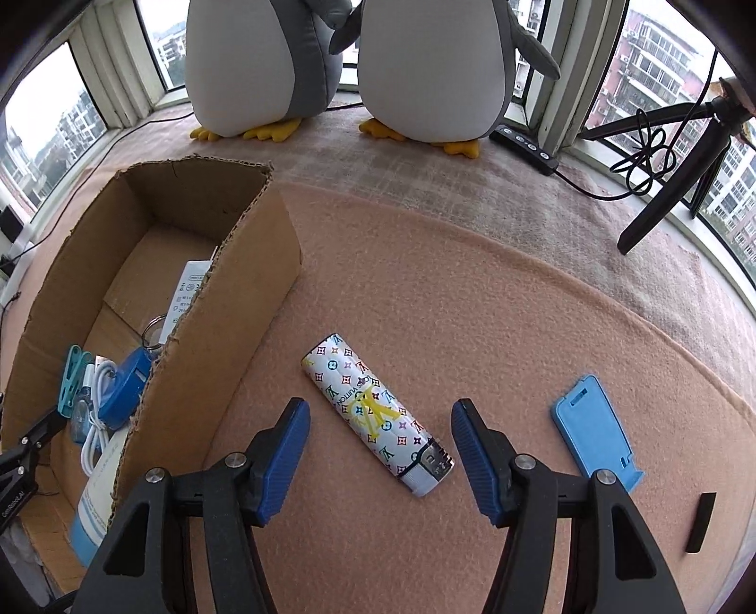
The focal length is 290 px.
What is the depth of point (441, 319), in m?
0.147
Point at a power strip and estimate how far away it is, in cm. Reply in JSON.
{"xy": [508, 137], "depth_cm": 20.5}
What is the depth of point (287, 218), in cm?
11.7
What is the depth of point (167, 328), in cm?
11.3
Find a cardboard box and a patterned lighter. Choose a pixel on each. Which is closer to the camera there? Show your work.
Cardboard box: pixel (158, 216), depth ≈ 16.8 cm
Patterned lighter: pixel (408, 450), depth ≈ 11.3 cm
Depths: 11.3 < 16.8
Closer: patterned lighter
